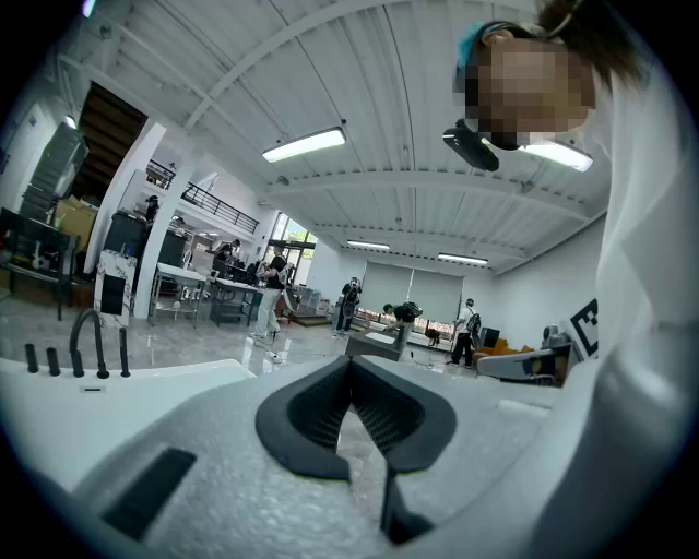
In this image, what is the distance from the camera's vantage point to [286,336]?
312.0cm

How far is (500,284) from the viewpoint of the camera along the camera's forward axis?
4.086 meters

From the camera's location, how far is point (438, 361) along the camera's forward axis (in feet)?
11.665

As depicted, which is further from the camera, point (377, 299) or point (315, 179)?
point (377, 299)

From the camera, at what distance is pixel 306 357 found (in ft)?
7.909

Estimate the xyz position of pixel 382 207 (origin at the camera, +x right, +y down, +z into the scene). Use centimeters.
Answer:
(63.3, -133.7, 313.0)

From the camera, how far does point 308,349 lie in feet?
9.133

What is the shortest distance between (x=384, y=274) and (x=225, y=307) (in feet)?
14.311

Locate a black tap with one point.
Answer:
[101,351]

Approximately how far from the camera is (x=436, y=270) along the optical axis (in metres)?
4.862

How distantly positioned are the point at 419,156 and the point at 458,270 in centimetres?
412.8

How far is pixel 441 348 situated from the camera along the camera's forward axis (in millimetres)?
4583

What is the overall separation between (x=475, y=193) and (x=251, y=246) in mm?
6312

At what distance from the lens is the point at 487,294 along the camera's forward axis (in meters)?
4.314

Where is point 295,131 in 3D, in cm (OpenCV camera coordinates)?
(-72.5, -187.3, 169.1)

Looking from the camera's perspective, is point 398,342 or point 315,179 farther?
point 315,179

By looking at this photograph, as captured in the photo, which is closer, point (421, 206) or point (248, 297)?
point (421, 206)

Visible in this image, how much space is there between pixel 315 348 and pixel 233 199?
19.829 ft
